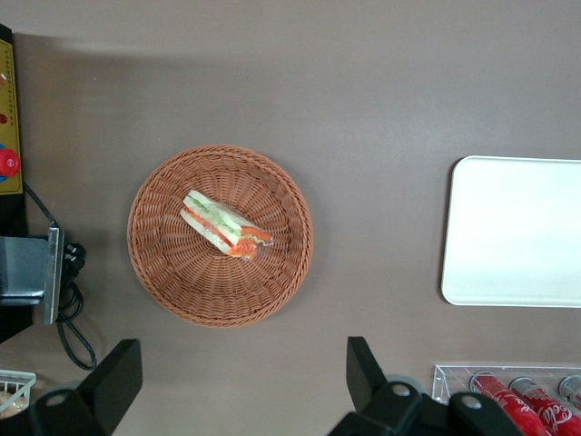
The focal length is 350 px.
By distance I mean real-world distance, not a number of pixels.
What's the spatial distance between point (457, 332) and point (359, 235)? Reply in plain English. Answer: Best guess: 263mm.
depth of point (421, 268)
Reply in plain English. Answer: I'd estimate 635mm.
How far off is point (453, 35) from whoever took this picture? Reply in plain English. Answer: That's 588mm.
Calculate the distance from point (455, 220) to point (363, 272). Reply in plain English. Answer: They're about 188mm apart.
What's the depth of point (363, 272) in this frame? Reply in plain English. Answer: Roughly 632mm.
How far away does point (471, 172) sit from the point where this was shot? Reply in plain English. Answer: It's about 617mm away.
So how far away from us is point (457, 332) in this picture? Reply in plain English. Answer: Its depth is about 651mm.
